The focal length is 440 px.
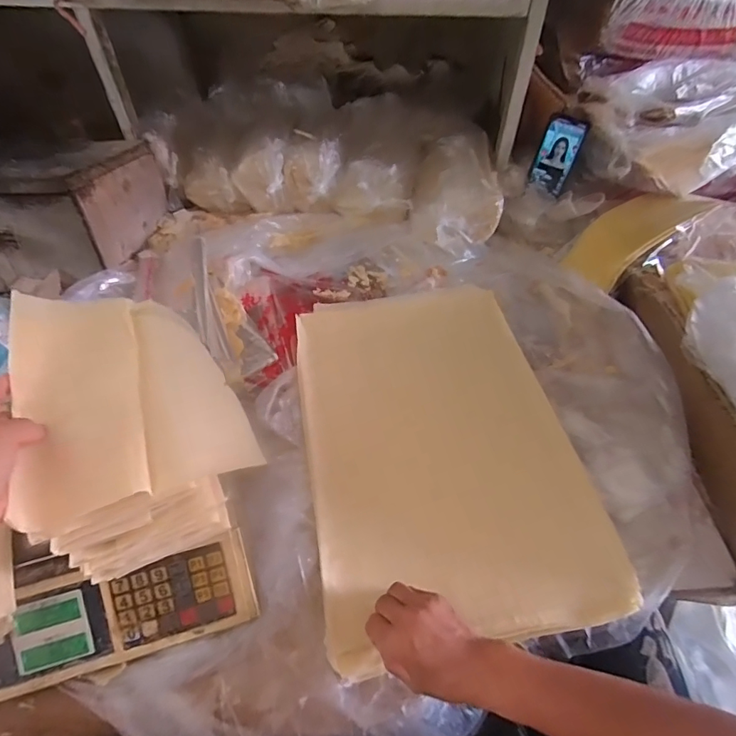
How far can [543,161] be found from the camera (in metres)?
0.875

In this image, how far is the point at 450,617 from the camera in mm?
407

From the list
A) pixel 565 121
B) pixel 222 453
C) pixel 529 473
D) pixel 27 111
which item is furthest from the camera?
pixel 27 111

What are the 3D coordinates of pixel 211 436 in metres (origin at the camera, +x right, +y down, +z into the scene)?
(-0.135, 0.059, 0.383)

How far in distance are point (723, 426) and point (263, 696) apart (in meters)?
0.573

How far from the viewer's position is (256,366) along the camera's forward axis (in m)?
0.702

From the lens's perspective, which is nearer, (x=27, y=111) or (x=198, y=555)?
(x=198, y=555)

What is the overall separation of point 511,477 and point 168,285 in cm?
63.6

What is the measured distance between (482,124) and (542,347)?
0.671m

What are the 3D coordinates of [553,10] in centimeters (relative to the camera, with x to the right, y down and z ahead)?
(43.2, -83.4, 103.5)

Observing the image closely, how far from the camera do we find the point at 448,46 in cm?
107.0

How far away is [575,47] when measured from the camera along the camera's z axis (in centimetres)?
101.2

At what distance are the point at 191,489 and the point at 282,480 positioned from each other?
0.168 metres

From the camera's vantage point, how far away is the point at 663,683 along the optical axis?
1.493 ft

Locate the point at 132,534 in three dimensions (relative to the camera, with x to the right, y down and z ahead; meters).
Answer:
(-0.191, 0.135, 0.361)

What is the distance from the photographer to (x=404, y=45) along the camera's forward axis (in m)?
1.127

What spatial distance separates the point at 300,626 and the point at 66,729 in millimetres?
244

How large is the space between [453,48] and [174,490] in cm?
117.5

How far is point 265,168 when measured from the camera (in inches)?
33.97

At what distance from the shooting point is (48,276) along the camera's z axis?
77.1 cm

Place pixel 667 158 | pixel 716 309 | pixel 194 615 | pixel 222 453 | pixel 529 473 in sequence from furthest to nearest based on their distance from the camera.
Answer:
pixel 667 158 → pixel 529 473 → pixel 716 309 → pixel 194 615 → pixel 222 453

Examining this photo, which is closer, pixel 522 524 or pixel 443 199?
pixel 522 524

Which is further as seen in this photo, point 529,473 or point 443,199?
point 443,199
